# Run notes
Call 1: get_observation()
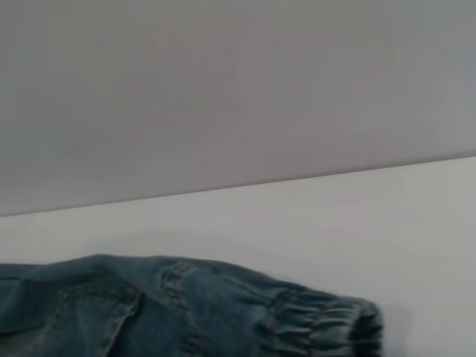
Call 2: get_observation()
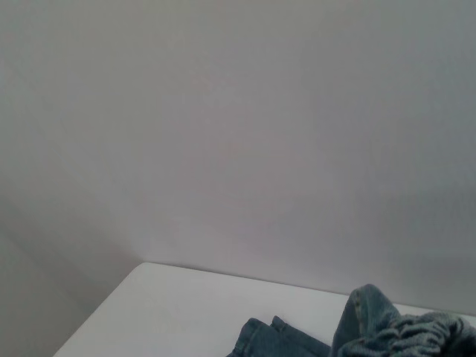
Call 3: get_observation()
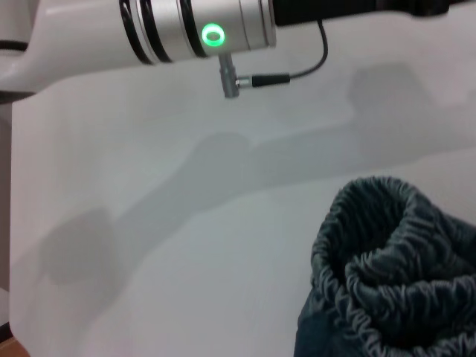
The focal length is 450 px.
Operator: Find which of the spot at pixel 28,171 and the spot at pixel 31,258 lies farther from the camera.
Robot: the spot at pixel 28,171
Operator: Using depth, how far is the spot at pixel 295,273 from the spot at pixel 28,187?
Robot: 33.8 cm
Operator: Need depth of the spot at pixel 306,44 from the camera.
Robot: 49.2 cm
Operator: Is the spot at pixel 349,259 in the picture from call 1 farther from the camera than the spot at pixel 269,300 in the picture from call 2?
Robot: nope
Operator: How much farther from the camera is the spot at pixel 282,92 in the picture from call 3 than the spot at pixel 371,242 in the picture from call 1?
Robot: 16.3 cm
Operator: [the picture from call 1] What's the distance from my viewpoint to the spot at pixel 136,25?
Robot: 29.2 cm
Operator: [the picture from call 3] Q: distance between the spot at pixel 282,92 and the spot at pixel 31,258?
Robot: 29.7 cm
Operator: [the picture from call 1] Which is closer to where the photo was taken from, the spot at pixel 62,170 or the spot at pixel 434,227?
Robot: the spot at pixel 434,227
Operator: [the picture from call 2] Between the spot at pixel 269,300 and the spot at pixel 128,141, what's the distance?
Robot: 28.6 cm
